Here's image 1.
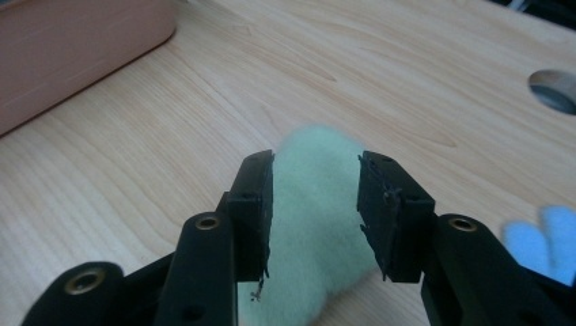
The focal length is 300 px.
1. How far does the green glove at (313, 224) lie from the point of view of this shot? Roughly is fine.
Its depth is about 14 cm.
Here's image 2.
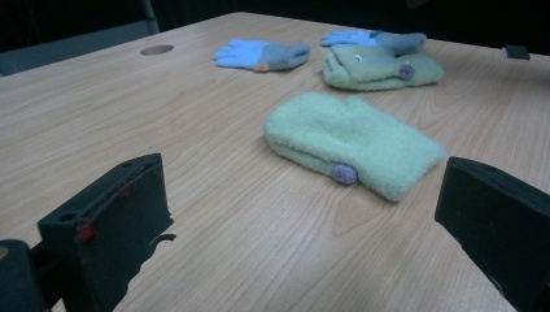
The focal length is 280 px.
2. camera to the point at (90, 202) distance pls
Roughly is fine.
Depth: 6 cm.
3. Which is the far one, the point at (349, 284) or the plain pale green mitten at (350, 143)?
That's the plain pale green mitten at (350, 143).
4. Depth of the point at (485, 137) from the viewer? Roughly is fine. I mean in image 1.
20 cm.
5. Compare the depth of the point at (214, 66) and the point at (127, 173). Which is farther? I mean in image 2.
Looks like the point at (214, 66).
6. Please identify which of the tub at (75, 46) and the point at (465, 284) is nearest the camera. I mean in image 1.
The point at (465, 284) is closest.
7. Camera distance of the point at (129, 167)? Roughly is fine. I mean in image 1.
Depth: 19 cm.
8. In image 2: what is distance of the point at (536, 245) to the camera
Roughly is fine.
The depth is 6 cm.
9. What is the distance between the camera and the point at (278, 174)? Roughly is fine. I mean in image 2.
19 cm, roughly.
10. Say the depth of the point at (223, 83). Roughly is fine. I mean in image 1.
Around 23 cm.
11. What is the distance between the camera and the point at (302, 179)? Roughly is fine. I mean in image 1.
Estimated at 16 cm.
